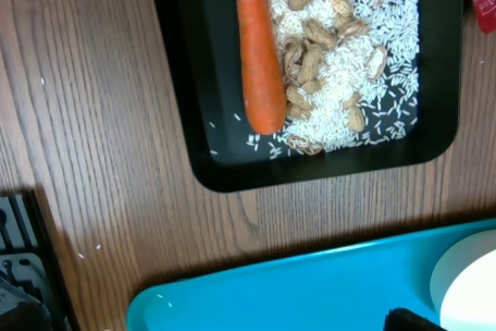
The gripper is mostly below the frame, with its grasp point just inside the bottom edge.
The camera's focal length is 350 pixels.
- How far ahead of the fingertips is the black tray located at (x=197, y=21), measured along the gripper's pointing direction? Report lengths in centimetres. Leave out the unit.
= 22.5
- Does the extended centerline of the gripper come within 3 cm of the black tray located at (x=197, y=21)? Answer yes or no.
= No.
